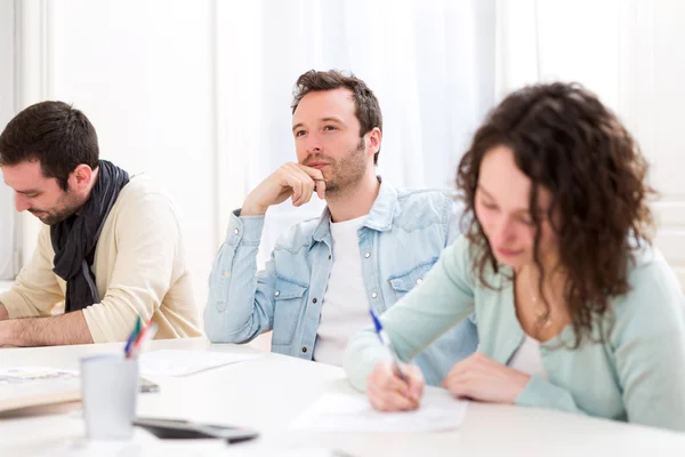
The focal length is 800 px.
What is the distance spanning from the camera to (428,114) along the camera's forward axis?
109 inches

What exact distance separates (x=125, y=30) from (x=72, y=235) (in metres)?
1.48

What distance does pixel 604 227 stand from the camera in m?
1.09

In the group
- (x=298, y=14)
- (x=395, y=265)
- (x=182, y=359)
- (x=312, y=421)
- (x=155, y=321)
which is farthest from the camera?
(x=298, y=14)

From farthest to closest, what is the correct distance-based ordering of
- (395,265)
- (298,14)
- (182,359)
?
(298,14)
(395,265)
(182,359)

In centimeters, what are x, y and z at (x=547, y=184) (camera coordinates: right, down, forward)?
(27, -6, 105)

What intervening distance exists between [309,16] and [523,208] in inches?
97.4

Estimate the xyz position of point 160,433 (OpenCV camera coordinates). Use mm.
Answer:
(-227, 256, 993)

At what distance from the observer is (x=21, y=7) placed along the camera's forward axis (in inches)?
137

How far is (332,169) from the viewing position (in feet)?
7.13

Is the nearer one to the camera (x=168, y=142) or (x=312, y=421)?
(x=312, y=421)

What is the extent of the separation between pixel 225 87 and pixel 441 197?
6.15 feet

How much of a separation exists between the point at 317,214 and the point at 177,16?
45.9 inches

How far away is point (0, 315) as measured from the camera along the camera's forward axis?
259 centimetres

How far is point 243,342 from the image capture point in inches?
77.5

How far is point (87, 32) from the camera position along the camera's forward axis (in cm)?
346

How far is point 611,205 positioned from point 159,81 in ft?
9.53

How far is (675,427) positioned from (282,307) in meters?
1.16

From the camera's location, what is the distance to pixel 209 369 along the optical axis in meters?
1.50

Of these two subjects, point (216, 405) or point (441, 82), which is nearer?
point (216, 405)

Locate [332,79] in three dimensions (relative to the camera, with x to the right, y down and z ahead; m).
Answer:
(-0.03, -0.42, 2.25)

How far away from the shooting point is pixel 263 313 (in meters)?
2.05
